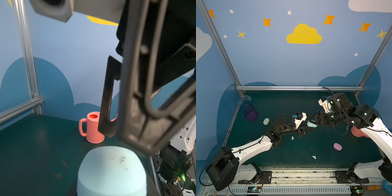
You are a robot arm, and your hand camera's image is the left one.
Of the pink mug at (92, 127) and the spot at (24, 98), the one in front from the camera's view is the pink mug at (92, 127).
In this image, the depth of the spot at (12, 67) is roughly 586 mm.
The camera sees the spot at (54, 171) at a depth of 376 mm.
